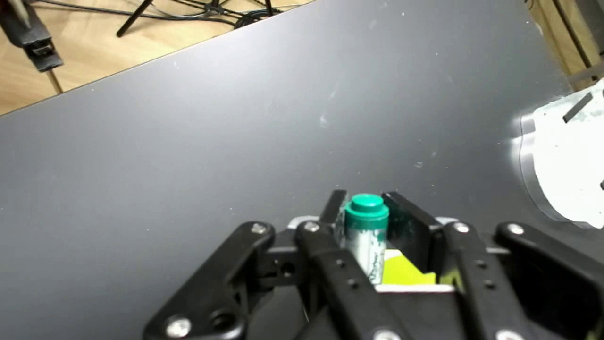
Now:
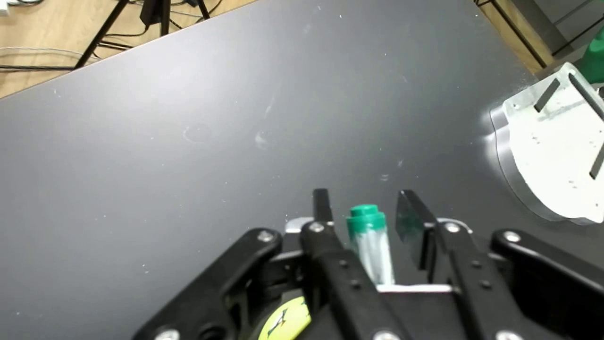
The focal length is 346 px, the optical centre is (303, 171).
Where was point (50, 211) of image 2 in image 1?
[171, 158]
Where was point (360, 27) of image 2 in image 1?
[418, 26]
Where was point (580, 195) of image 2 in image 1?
[587, 202]
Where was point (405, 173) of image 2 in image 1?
[436, 162]
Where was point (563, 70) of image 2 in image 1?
[598, 85]
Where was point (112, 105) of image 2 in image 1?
[215, 78]
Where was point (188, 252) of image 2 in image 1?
[264, 202]
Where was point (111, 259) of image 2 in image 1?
[210, 199]
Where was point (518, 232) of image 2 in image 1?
[522, 225]
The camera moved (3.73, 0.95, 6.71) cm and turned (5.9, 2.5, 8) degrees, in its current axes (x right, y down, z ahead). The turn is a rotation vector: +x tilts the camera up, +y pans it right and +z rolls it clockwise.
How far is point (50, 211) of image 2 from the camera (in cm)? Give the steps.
Match in image 1: (171, 158)
Lens distortion: small
Corrected for the turn = (171, 158) rotated by (-5.9, -2.5, -8) degrees = (155, 214)
Parallax in x = 155 - 50 = 105 px
Pixels from centre = 155 - 303 = -148 px
Depth = (focal length × move right - pixels from centre × move ahead) / parallax = (346 × 3.73 - (-148) × 6.71) / 105 = (1290.58 - (-993.08)) / 105 = 2283.66 / 105 = 21.7 cm
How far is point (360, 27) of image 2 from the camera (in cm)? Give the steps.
Match in image 1: (418, 26)
Lens distortion: small
Corrected for the turn = (418, 26) rotated by (-5.9, -2.5, -8) degrees = (380, 55)
Parallax in y = 55 - 27 = 28 px
Pixels from centre = 55 - 171 = -116 px
Depth = (focal length × move down - pixels from centre × move ahead) / parallax = (346 × 0.95 - (-116) × 6.71) / 28 = (328.7 - (-778.36)) / 28 = 1107.06 / 28 = 39.5 cm
